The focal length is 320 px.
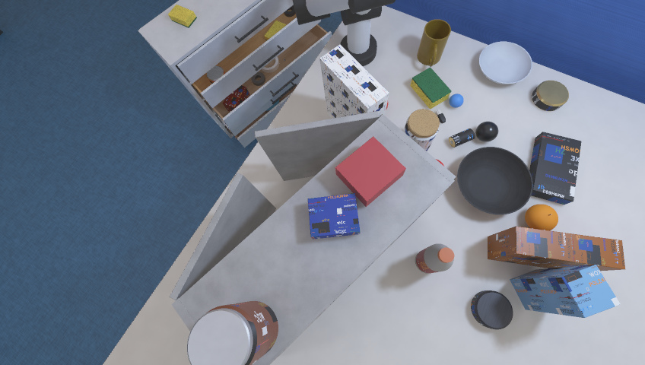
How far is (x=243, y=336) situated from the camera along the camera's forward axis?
0.40 m

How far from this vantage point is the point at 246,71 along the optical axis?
1477mm

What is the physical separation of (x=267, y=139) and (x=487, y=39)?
34.45 inches

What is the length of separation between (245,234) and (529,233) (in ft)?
2.05

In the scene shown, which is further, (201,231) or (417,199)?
(201,231)

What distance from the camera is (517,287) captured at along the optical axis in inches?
30.27

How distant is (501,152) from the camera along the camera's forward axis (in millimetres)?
848

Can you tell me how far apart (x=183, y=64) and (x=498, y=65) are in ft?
3.77

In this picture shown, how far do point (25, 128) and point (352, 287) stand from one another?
95.25 inches

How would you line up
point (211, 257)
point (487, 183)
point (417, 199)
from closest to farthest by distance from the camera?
point (417, 199) → point (211, 257) → point (487, 183)

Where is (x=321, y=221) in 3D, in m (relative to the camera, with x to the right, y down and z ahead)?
(-0.002, 0.068, 0.556)

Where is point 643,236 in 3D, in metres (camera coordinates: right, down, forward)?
(0.800, 0.134, 0.797)

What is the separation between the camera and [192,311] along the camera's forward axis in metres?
0.56

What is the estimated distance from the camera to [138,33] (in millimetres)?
2218

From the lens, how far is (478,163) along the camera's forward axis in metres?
0.88

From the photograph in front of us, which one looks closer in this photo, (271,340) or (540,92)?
(271,340)

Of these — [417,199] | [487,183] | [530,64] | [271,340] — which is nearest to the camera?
[271,340]

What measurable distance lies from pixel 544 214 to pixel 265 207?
68.2 cm

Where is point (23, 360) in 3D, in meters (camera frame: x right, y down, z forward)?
(-1.513, 0.902, 1.617)

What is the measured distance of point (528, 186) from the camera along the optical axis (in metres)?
0.81

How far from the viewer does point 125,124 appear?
2.00 metres

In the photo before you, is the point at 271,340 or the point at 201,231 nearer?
the point at 271,340

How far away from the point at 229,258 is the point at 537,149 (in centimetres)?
83.2
